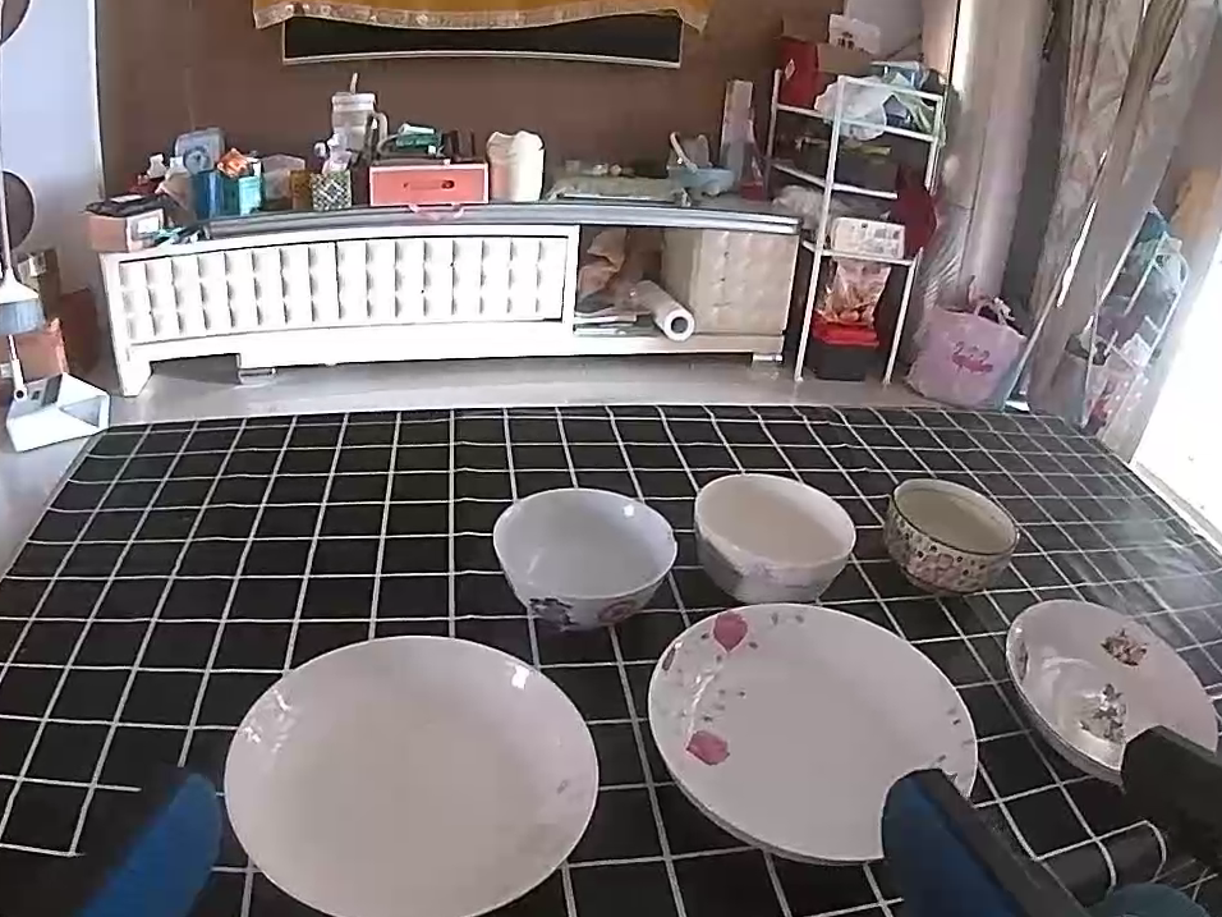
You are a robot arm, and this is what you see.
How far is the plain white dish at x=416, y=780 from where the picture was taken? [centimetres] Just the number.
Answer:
38.2
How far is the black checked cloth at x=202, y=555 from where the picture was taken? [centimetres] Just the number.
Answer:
53.9
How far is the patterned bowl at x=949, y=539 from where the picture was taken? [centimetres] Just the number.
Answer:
52.2
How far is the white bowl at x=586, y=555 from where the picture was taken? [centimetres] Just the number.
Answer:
52.2
